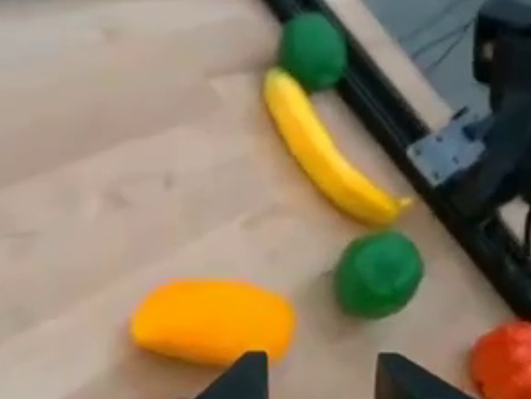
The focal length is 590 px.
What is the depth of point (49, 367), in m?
0.35
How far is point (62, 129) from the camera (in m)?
0.43
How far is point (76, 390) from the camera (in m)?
0.35
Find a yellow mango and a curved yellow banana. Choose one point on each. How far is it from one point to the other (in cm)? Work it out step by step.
Yellow mango: pixel (203, 320), depth: about 36.2 cm
Curved yellow banana: pixel (347, 188), depth: about 52.9 cm
Difference in the image plane: about 15.6 cm
Depth difference = 52.9 - 36.2 = 16.7 cm
Straight-line distance = sqrt(difference in the image plane^2 + depth difference^2) = sqrt(15.6^2 + 16.7^2) = 22.9 cm
